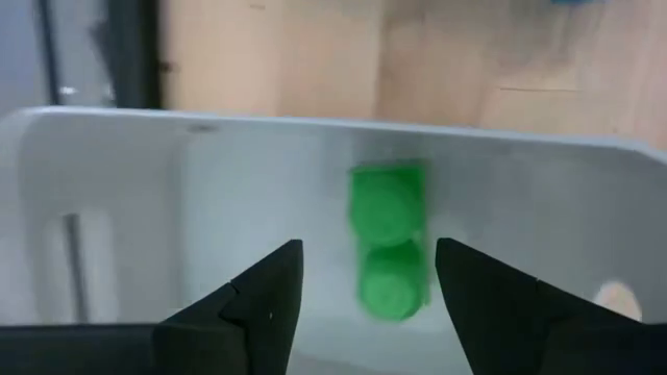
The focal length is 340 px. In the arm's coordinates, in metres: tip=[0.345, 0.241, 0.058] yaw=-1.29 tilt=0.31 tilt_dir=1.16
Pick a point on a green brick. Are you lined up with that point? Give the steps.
Green brick: at (388, 255)
Spot straight below the gripper: (374, 234)
Gap right in the picture ≈ 0.005 m
Gap up in the picture ≈ -0.008 m
Picture right, in the arm's axes = (cos(yaw), sin(yaw)) = (cos(-1.29), sin(-1.29)) = (0.277, -0.961)
Picture up, in the arm's axes = (-sin(yaw), cos(yaw)) = (0.961, 0.277)
Move = gap right * picture right + gap up * picture up = 0.005 * (0.277, -0.961) + (-0.008) * (0.961, 0.277) = (-0.006, -0.007) m
New position = tip + move = (0.345, 0.241) + (-0.006, -0.007) = (0.339, 0.234) m
Length of the move = sqrt((-0.006)^2 + (-0.007)^2) = 0.009 m
Lined up (within 0.02 m)? 0.009 < 0.02, so yes
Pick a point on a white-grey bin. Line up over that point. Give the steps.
White-grey bin: at (208, 177)
Spot straight below the gripper: (374, 234)
Gap right in the picture ≈ -0.093 m
Gap up in the picture ≈ 0.015 m
Picture right, in the arm's axes = (cos(yaw), sin(yaw)) = (cos(-1.29), sin(-1.29)) = (0.277, -0.961)
Picture up, in the arm's axes = (-sin(yaw), cos(yaw)) = (0.961, 0.277)
Move = gap right * picture right + gap up * picture up = -0.093 * (0.277, -0.961) + 0.015 * (0.961, 0.277) = (-0.011, 0.094) m
New position = tip + move = (0.345, 0.241) + (-0.011, 0.094) = (0.334, 0.335) m
Length of the move = sqrt((-0.011)^2 + 0.094^2) = 0.095 m
Lined up to begin with (within 0.02 m)? 0.095 >= 0.02, so no
